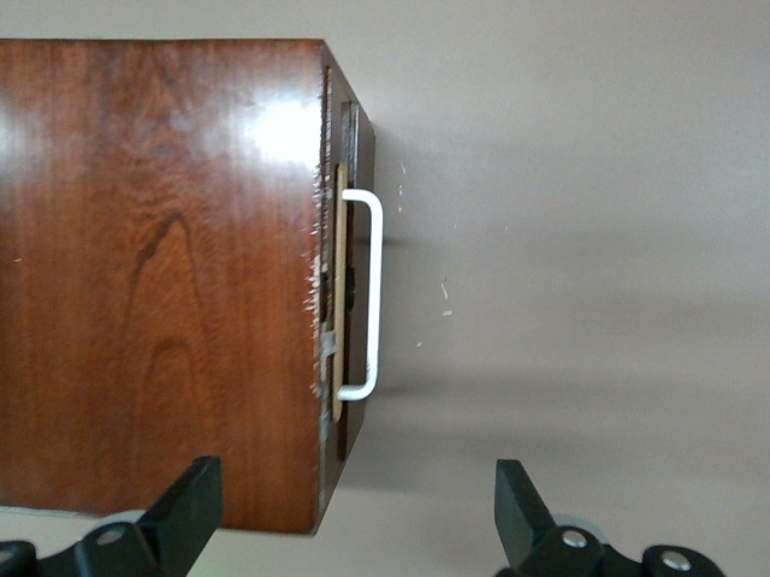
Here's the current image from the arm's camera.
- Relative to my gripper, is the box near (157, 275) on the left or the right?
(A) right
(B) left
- B
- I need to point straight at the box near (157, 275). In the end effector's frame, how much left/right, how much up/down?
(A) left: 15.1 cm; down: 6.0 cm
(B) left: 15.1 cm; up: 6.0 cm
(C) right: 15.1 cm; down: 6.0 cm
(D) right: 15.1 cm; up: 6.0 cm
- B
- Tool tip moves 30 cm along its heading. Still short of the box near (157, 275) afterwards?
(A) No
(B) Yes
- A
